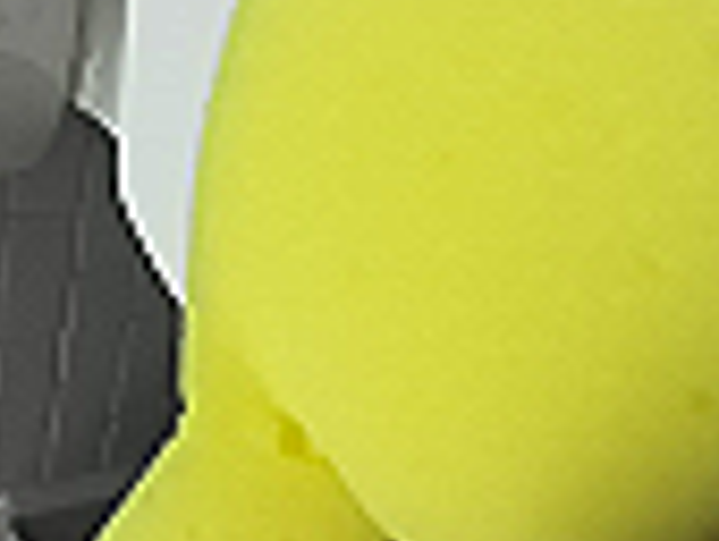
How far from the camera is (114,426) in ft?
3.26

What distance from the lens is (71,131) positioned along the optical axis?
28.91 inches

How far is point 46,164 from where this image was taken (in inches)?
28.87

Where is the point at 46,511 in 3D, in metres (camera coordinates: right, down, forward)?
(-0.403, 0.309, 0.953)

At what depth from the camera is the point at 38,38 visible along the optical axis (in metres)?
0.48

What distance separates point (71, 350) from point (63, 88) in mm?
451

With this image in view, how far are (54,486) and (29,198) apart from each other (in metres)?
0.43

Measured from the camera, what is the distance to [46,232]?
0.77 metres

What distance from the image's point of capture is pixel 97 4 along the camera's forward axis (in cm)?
48.0

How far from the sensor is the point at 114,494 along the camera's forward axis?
1.02 m

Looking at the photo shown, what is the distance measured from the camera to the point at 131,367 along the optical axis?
0.96 m

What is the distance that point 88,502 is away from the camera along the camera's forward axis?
3.270ft

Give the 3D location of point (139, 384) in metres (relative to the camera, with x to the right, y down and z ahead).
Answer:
(-0.293, 0.151, 0.985)

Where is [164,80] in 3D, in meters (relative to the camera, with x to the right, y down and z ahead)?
(-0.102, -0.100, 0.380)

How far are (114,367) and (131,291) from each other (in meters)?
0.11
